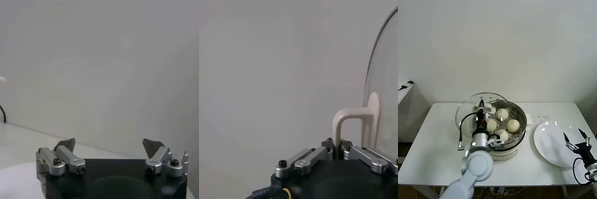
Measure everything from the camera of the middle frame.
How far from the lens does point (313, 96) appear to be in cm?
54.6

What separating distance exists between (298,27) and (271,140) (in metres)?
0.360

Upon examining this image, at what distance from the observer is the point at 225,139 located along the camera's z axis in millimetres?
634

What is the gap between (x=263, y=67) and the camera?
1.866 feet

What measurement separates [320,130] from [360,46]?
28.1 cm

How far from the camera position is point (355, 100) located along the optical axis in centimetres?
52.1

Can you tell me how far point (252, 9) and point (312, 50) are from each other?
0.216 m

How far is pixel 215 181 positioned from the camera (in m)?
0.666

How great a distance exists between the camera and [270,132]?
1.957ft

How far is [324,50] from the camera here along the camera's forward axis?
518mm

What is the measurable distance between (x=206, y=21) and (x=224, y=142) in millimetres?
383

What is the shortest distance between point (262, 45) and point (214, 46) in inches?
6.05

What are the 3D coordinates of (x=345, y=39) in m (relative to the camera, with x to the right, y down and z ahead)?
(0.137, -0.173, 0.500)

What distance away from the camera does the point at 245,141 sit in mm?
621

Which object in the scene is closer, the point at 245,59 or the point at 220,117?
the point at 245,59

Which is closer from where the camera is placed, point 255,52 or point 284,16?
point 284,16

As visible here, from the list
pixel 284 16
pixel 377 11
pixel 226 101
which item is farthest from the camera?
pixel 226 101

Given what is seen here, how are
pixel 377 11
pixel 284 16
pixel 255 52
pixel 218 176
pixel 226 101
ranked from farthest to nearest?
pixel 218 176
pixel 226 101
pixel 255 52
pixel 284 16
pixel 377 11

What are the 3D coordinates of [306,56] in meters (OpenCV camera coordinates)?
(0.025, -0.127, 0.532)

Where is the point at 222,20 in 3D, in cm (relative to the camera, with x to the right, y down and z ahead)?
(-22.4, -23.8, 57.5)

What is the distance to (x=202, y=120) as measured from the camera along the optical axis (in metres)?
0.642

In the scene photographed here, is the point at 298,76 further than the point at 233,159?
No

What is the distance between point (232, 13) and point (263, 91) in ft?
0.808
